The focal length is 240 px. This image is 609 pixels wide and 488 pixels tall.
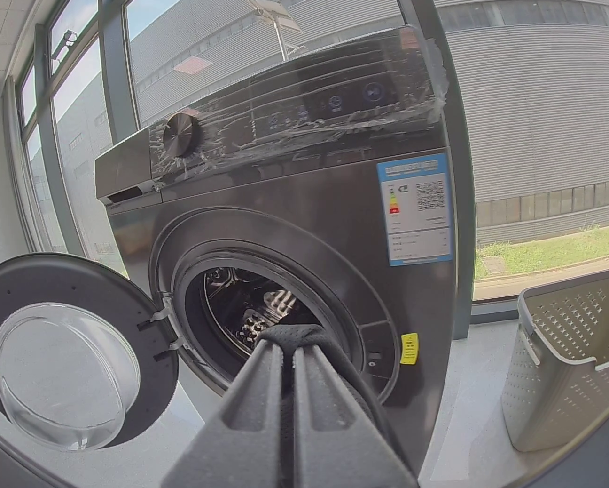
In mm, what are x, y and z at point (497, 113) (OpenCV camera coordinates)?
(655, -400, 617)

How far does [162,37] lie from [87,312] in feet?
4.617

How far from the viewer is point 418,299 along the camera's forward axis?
269 millimetres

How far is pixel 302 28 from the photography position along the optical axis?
711mm

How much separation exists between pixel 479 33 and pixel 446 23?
12.1 centimetres

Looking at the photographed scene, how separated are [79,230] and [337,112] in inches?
109.56

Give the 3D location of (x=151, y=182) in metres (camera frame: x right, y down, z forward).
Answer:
(-0.233, -0.088, 0.320)

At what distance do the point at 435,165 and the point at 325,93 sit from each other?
127 mm

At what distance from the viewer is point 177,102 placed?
994 millimetres

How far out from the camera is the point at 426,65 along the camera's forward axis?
174mm

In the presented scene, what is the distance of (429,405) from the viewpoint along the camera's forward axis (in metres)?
0.328

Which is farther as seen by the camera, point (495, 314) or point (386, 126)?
point (495, 314)

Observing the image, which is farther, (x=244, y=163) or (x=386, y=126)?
(x=244, y=163)

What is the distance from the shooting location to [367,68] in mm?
191

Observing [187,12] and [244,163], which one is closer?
[244,163]

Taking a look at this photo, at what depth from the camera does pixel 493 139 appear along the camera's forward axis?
2.157 ft

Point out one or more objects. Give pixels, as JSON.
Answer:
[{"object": "garment", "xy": [300, 338]}, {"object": "cream perforated basket", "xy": [591, 355]}]

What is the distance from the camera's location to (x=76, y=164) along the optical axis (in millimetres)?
1508
